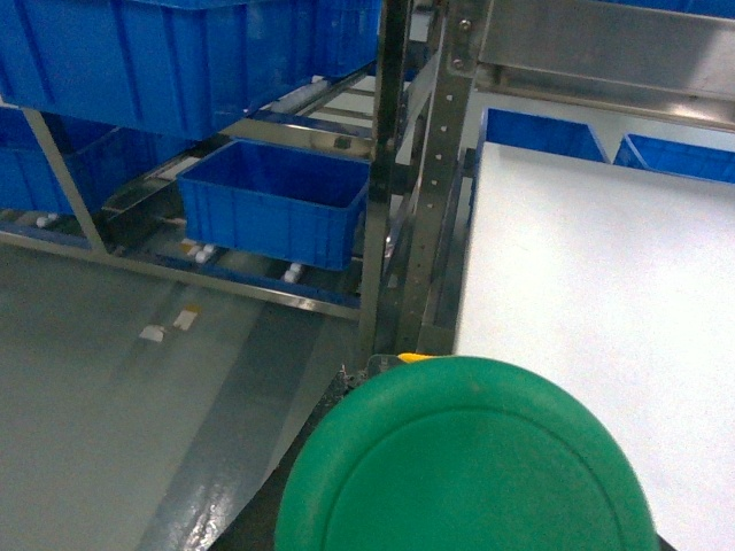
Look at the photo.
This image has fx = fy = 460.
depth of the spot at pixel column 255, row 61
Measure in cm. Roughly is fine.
71 centimeters
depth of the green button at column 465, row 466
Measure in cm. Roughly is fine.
7 centimeters
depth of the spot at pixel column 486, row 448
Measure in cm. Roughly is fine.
7 centimeters
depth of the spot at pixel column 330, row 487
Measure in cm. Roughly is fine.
7 centimeters
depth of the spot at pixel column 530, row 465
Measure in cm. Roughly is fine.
7 centimeters
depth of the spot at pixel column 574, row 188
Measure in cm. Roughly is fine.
56 centimeters
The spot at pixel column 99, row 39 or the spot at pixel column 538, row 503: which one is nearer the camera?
the spot at pixel column 538, row 503
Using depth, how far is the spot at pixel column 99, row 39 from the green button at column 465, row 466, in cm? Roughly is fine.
70 centimeters
